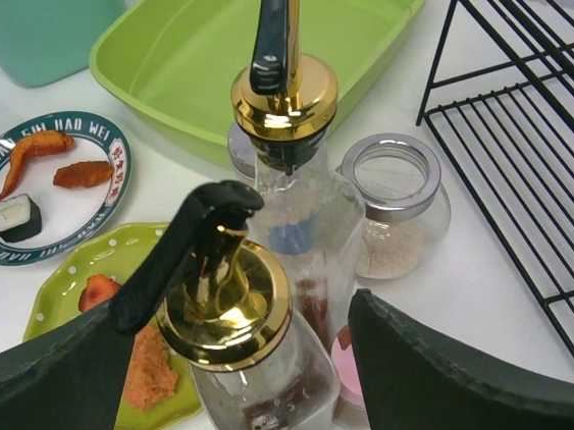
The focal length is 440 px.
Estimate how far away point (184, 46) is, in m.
0.55
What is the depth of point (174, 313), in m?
0.10
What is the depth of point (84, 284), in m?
0.41
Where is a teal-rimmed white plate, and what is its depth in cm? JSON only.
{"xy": [75, 209], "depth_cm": 46.0}
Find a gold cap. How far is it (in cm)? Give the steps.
Position in the image: (222, 316)
Edge pixels: (191, 362), (271, 253)
Apparent size = √((271 - 191)² + (362 - 253)²) = 135 px
Real size ≈ 3.4 cm
Distance = focal length · real size / apparent size = 440 · 3.4 / 135 = 11.1 cm
